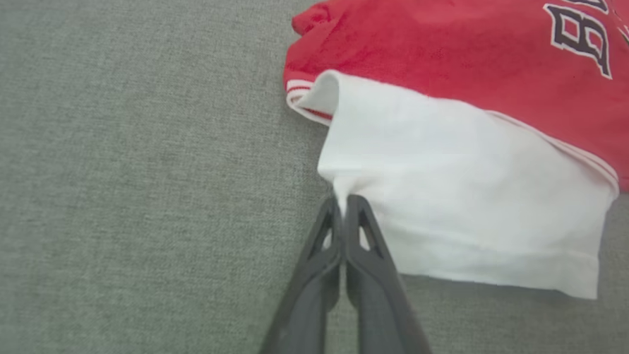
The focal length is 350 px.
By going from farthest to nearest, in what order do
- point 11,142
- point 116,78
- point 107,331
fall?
point 116,78 → point 11,142 → point 107,331

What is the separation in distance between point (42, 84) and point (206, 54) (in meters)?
0.071

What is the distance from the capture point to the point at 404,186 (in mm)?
123

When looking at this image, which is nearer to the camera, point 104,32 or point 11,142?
point 11,142

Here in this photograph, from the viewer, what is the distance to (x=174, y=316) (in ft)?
0.378

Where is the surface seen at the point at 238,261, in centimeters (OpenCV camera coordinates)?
(-2.8, 3.1, 12.6)

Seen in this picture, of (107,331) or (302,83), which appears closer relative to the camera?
(107,331)

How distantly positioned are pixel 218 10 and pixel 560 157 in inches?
7.46

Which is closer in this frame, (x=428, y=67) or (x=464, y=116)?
(x=464, y=116)

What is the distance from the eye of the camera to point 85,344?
10.7cm

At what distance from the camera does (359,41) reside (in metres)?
0.156

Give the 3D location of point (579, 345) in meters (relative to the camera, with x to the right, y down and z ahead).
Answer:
(0.109, 0.069, 0.125)

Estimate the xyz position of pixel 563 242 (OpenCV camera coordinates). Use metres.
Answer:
(0.101, 0.026, 0.127)

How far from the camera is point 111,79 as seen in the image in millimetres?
159

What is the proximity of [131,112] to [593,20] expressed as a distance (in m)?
0.257

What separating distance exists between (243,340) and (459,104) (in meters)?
0.125

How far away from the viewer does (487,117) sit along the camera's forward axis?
141 mm

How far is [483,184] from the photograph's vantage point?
12.7 centimetres

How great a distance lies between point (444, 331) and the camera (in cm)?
12.2

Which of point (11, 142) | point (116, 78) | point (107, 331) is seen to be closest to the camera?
point (107, 331)

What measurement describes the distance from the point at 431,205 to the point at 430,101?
0.044 meters

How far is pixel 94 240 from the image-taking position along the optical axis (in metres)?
0.123
